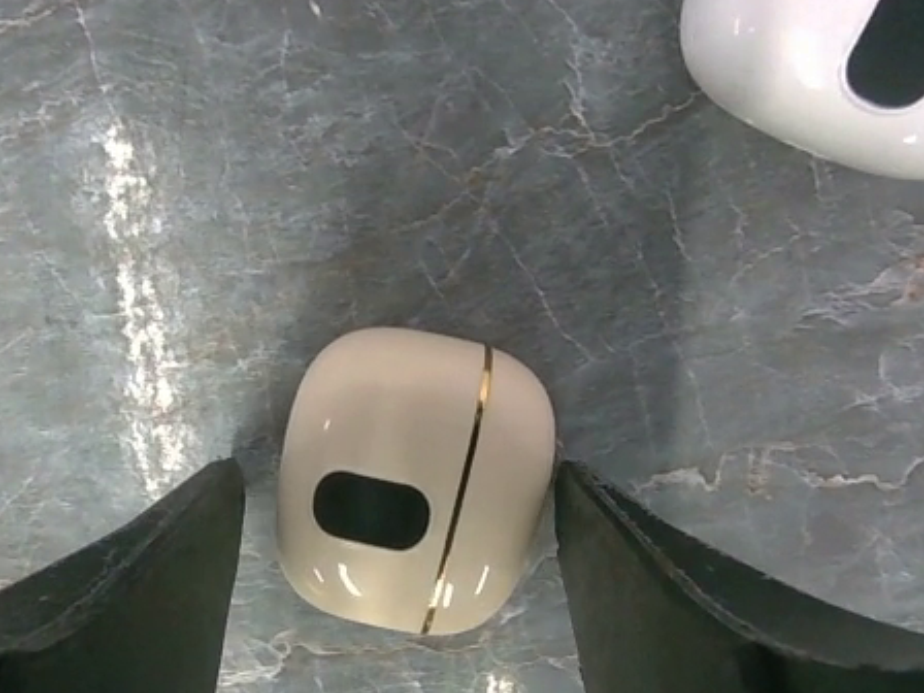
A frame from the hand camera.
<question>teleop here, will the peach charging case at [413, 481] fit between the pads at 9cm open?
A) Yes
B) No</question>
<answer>A</answer>
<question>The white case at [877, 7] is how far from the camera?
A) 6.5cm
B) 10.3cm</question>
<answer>B</answer>
